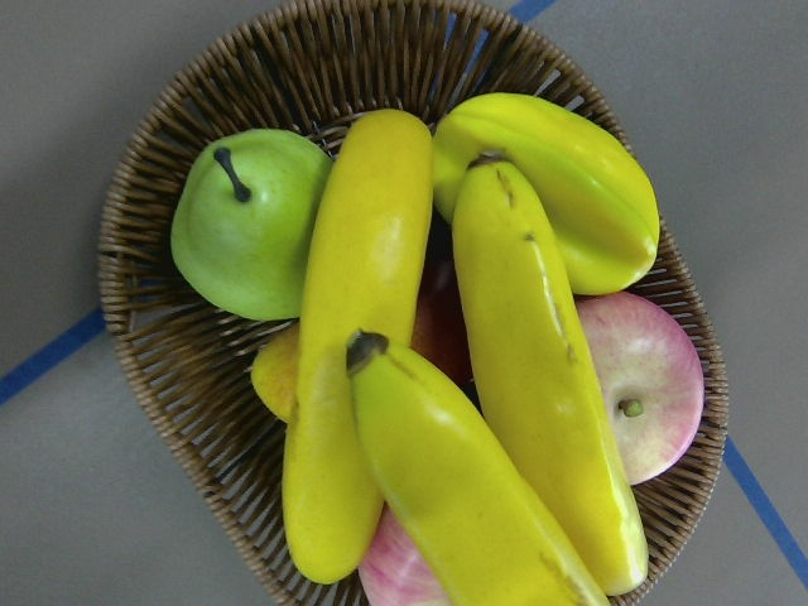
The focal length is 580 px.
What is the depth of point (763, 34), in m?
0.29
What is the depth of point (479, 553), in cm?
15.0
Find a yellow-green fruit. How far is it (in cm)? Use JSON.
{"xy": [532, 360], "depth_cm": 17.4}
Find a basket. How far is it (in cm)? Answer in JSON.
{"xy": [304, 68], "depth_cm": 23.7}
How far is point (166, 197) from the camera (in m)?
0.23
